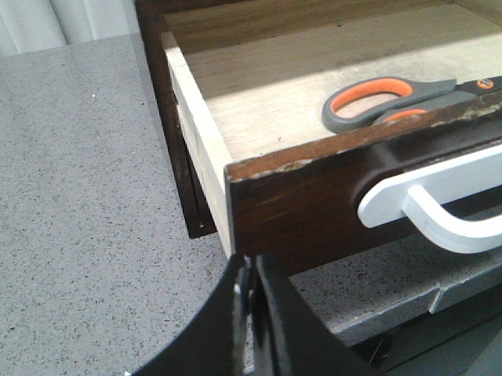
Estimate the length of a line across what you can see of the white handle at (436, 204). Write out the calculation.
Physical size ≈ 3.6 cm
Opposite edges: (426, 167), (451, 252)
Apparent size = √((451 - 426)² + (252 - 167)²) = 89 px
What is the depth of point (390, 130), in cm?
15.4
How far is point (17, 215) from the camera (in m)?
0.383
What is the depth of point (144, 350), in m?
0.280
